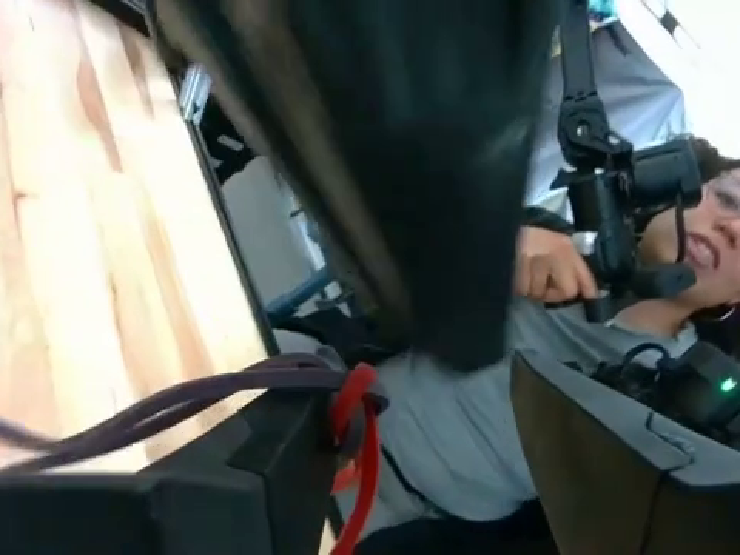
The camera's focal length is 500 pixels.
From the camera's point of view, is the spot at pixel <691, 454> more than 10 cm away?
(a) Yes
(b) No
b
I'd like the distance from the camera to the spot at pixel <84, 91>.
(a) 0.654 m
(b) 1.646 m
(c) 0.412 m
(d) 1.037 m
c
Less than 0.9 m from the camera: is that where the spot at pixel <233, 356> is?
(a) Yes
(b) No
a
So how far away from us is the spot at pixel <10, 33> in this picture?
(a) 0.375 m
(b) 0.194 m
a
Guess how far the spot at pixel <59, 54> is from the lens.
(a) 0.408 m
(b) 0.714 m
a
